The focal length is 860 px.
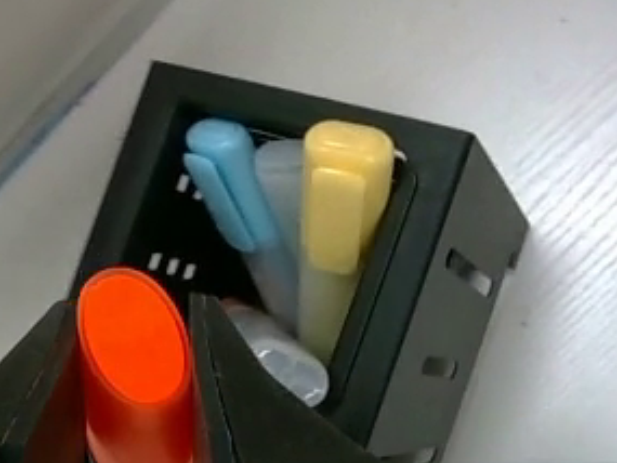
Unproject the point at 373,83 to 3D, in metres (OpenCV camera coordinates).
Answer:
(0.028, -0.066, 0.388)

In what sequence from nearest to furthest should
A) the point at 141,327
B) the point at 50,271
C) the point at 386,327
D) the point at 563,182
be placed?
the point at 141,327 → the point at 386,327 → the point at 563,182 → the point at 50,271

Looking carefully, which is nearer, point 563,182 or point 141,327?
point 141,327

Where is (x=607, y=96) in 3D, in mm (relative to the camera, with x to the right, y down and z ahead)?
(115, -53, 355)

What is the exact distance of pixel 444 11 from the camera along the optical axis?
38.4 centimetres

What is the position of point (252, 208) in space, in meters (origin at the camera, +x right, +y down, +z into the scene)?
(-0.018, -0.007, 0.272)

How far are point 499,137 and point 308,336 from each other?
145mm

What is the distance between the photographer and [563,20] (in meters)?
0.366

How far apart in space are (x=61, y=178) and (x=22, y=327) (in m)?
0.080

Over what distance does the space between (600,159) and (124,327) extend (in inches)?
10.53

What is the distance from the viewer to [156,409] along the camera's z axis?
119 millimetres

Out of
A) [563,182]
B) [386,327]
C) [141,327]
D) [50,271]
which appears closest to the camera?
[141,327]

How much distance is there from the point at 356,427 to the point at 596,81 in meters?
0.196

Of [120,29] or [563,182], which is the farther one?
[120,29]

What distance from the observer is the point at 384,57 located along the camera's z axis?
1.277ft

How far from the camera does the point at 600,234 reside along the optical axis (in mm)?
347

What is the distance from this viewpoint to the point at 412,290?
0.234 metres

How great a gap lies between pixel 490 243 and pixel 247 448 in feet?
0.733

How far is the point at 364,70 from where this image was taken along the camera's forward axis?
39.1 centimetres

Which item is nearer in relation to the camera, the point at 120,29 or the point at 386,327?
the point at 386,327

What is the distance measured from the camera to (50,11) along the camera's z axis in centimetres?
41.9

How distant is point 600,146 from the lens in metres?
0.353

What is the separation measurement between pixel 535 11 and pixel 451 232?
166mm
